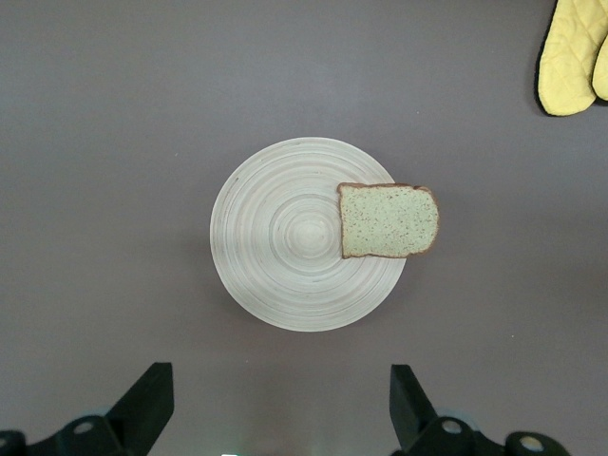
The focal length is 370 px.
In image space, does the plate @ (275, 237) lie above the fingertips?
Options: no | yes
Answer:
yes
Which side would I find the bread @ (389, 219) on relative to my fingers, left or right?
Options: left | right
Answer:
right
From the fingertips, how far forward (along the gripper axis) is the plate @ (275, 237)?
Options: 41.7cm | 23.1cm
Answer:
41.7cm
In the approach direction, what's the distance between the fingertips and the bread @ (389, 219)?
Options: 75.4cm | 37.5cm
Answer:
37.5cm
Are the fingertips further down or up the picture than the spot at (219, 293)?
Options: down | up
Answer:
down
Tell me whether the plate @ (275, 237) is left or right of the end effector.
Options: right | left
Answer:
left
